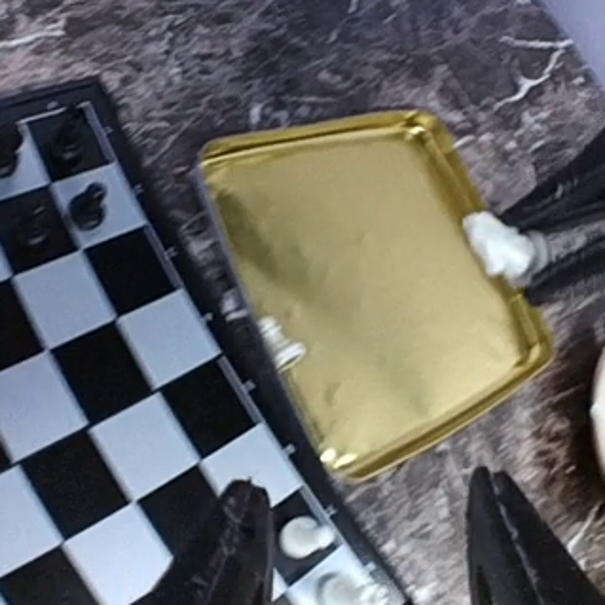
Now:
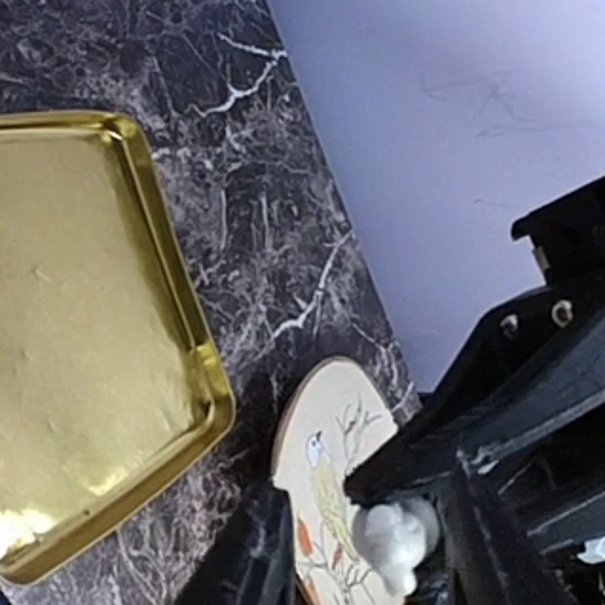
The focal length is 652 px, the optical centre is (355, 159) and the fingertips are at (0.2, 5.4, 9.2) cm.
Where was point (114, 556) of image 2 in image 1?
[444, 472]
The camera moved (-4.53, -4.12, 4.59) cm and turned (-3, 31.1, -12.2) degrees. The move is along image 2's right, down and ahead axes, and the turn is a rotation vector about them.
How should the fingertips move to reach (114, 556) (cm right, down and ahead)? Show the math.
Same point in image 1: (444, 472)
Lens distortion: too large to triangulate
Depth ≈ 23.2 cm
Right of the camera ≈ -10.4 cm
Down from the camera ≈ 17.1 cm
From the fingertips = (right, down, depth) - fingertips = (-10.4, 17.1, 23.2) - (0.2, 5.4, 9.2) = (-10.6, 11.7, 14.0) cm
Between the fingers? no
